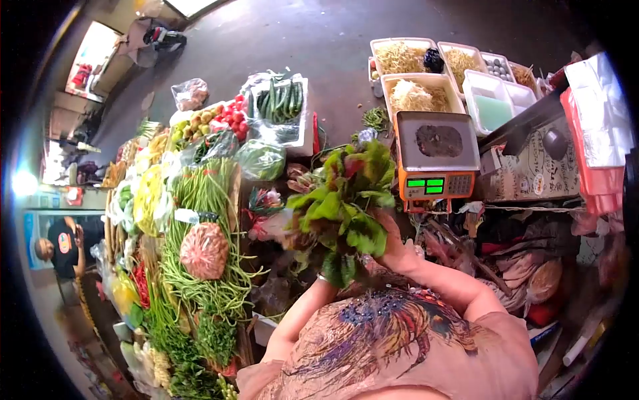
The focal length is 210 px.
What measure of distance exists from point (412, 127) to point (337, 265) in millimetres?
569

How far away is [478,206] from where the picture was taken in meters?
0.77

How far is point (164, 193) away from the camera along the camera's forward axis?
761mm

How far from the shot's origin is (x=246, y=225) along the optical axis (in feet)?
2.46

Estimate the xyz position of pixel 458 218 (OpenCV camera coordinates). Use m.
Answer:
(0.708, 0.097, 0.944)

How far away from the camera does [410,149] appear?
0.68 meters

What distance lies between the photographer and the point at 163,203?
0.75 metres

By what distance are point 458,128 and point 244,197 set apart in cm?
88.5

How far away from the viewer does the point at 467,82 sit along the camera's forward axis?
0.63 metres

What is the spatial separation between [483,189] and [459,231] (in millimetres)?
283

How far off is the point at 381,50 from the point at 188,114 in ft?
5.65

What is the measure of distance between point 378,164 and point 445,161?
0.46 metres

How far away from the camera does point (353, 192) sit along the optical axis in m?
0.40

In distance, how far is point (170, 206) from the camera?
71.9cm

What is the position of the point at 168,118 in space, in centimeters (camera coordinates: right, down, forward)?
(-236.0, -122.0, 216.0)

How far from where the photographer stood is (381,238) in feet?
1.06

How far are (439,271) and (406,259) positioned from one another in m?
0.08

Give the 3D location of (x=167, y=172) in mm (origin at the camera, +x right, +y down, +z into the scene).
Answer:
(-796, -139, 784)
